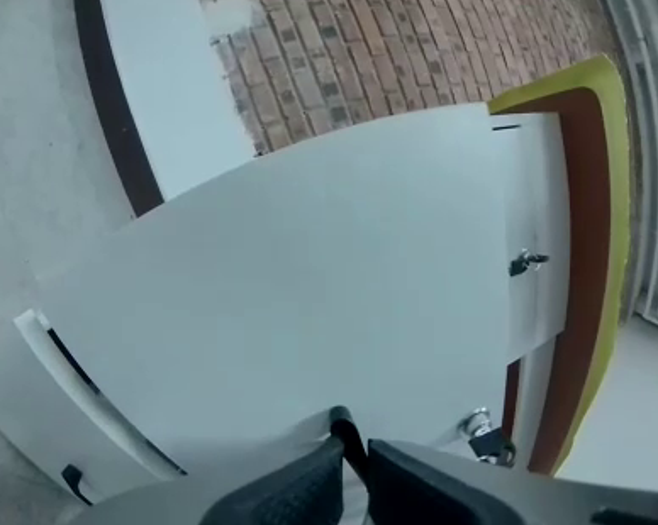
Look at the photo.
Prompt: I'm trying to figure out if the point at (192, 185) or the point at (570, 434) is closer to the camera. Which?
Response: Looks like the point at (570, 434).

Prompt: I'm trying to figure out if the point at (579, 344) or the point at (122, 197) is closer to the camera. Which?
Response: Looks like the point at (579, 344).

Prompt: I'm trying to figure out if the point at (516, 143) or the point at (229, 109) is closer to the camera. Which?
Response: Looks like the point at (516, 143).

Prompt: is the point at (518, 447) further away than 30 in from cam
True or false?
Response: false

